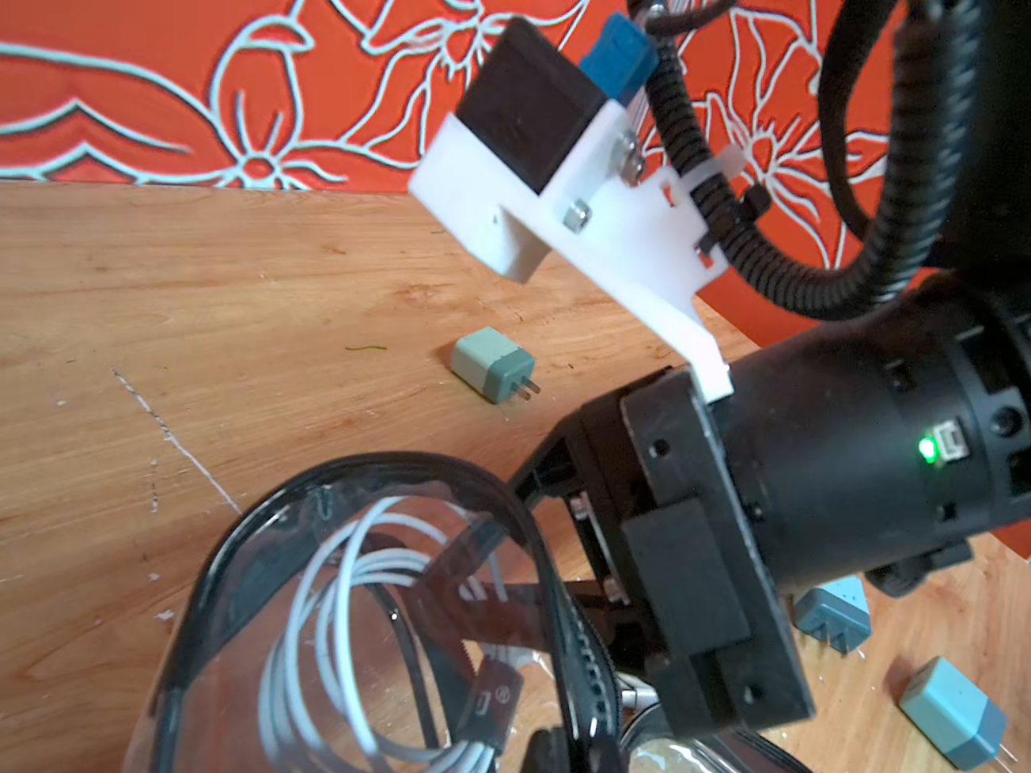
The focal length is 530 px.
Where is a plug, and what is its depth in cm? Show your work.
Position in the image: (494, 367)
Opposite edges: (461, 339), (530, 394)
Size in pixels = √((530 − 461)² + (394 − 339)²) = 88 px
Real size ≈ 6.0 cm
Depth = focal length × real size / size in pixels = 530 × 6.0 / 88 = 36.1 cm
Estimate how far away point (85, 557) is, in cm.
21.4
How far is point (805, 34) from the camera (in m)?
0.590
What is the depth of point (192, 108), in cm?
40.7
